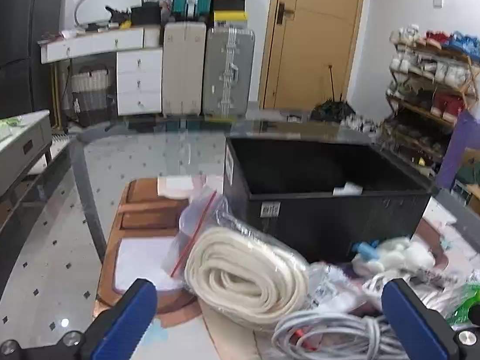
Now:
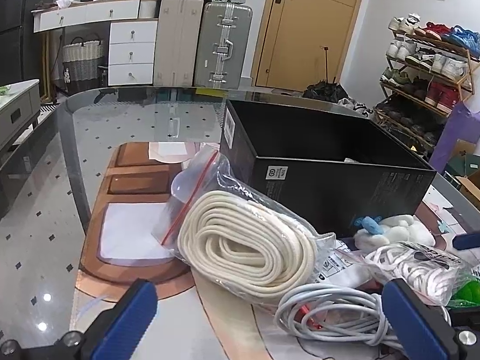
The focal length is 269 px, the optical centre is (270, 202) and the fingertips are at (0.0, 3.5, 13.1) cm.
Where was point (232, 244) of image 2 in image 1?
[231, 276]
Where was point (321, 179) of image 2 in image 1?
[314, 212]
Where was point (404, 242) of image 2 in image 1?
[400, 267]
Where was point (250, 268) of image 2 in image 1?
[248, 298]
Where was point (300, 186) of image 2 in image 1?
[294, 219]
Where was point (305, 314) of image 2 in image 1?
[300, 337]
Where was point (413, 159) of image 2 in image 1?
[412, 180]
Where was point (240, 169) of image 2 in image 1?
[238, 206]
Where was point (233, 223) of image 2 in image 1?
[231, 258]
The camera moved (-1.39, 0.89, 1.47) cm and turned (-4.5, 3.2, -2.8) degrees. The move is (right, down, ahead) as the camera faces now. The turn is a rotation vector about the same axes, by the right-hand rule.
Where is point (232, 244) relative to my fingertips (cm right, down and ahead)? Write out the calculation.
Same point in image 1: (231, 276)
Lens distortion: small
With the camera's turn undone = (231, 276) rotated by (4.5, -3.2, 2.8) degrees = (213, 252)
Parallax in x = 213 - 232 = -19 px
Pixels from centre = 213 - 270 = -57 px
Depth = (focal length · move right - pixels from centre · move ahead) / parallax = (269 · (-1.39) - (-57) · 1.47) / (-19) = (-373.91 - (-83.79)) / (-19) = -290.12 / (-19) = 15.3 cm
Right of the camera = (x - centre x) · depth / focal length = (232 - 270) · 15.3 / 269 = -2.2 cm
Down from the camera = (y - centre y) · depth / focal length = (244 - 202) · 15.3 / 269 = 2.4 cm
Offset = (right, down, depth) - fingertips = (-2.2, 2.4, 15.3) - (0.0, 3.5, 13.1) = (-2.2, -1.1, 2.2) cm
Would closing now pinch that exact spot? no
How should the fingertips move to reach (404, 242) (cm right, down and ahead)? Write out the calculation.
Same point in image 1: (400, 267)
Lens distortion: large, but it has little effect on this depth
With the camera's turn undone = (400, 267) rotated by (4.5, -3.2, 2.8) degrees = (377, 249)
Parallax in x = 377 - 404 = -27 px
Pixels from centre = 377 - 270 = 107 px
Depth = (focal length · move right - pixels from centre · move ahead) / parallax = (269 · (-1.39) - 107 · 1.47) / (-27) = (-373.91 - 157.29) / (-27) = -531.2 / (-27) = 19.7 cm
Right of the camera ≈ 10.9 cm
Down from the camera ≈ 3.3 cm
Offset = (right, down, depth) - fingertips = (10.9, 3.3, 19.7) - (0.0, 3.5, 13.1) = (10.9, -0.2, 6.6) cm
Would closing now pinch that exact spot? no
